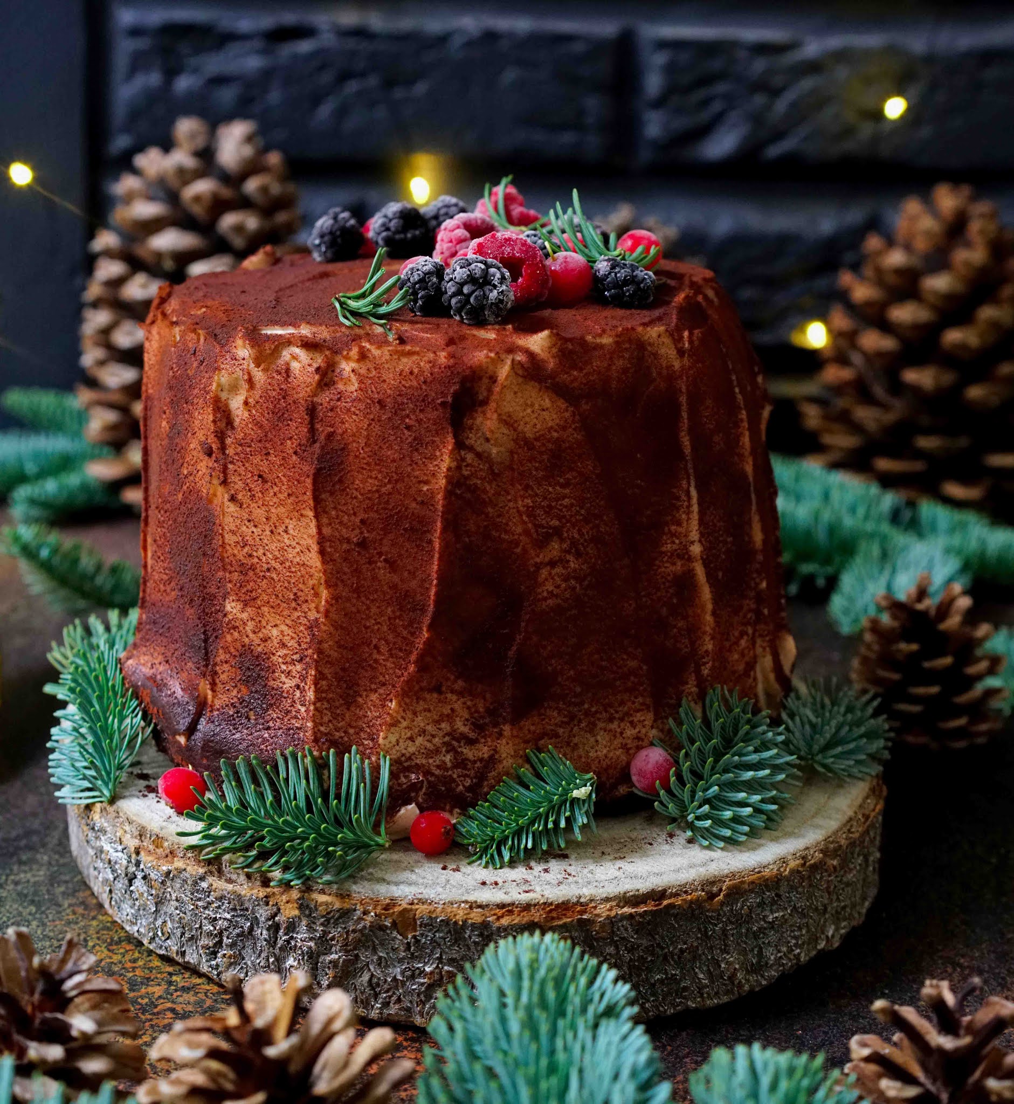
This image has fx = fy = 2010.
**Please work out how wide the chocolate cake at pixel x=449, y=528 is.
A: 148 centimeters
B: 70 centimeters
C: 16 centimeters
D: 34 centimeters**
C

**Measure the width of the frozen blackberry at pixel x=477, y=290 from the image.
A: 4 centimeters
B: 15 centimeters
C: 2 centimeters
D: 8 centimeters**
C

**Give me the longest visible dimension of the frozen raspberry at pixel x=516, y=265.
A: 2 centimeters
B: 1 centimeter**
A

**At what distance from the camera does the chocolate cake at pixel x=449, y=528 appear?
A: 50 centimeters
B: 10 centimeters
C: 23 centimeters**
A

**Tell me the distance between the frozen blackberry at pixel x=477, y=290 and the chocolate cake at pixel x=449, y=528.
A: 6 centimeters
B: 11 centimeters**
A

**From end to end, how long is the wood slice cake stand at pixel x=470, y=908?
A: 19 centimeters
B: 6 centimeters
C: 3 centimeters
D: 11 centimeters**
A

